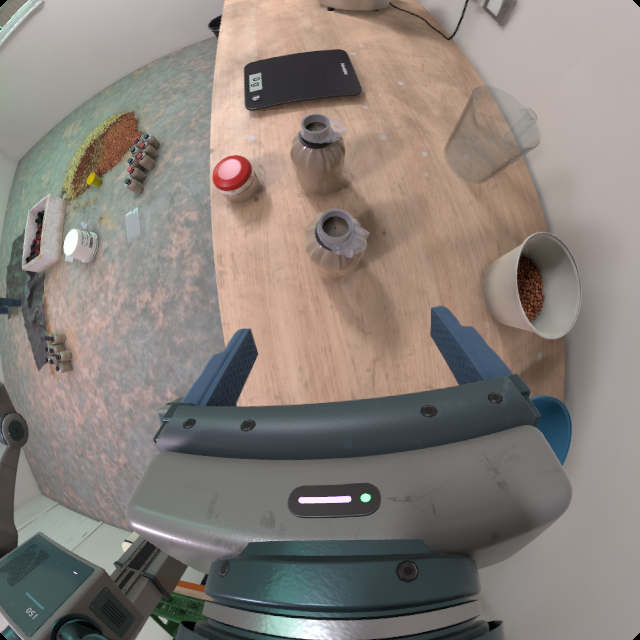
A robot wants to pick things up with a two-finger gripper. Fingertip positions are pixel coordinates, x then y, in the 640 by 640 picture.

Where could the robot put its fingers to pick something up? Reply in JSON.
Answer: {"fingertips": [[326, 275], [341, 201]]}

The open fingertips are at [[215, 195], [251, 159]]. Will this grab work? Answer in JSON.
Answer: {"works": true}

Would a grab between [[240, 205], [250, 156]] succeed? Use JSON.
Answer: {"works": true}

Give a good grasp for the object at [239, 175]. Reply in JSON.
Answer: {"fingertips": [[214, 195], [259, 165]]}

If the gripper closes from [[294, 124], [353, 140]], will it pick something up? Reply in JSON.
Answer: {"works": true}

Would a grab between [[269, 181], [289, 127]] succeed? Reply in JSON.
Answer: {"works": false, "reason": "misses"}

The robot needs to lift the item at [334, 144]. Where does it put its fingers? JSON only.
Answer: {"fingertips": [[282, 151], [354, 135]]}

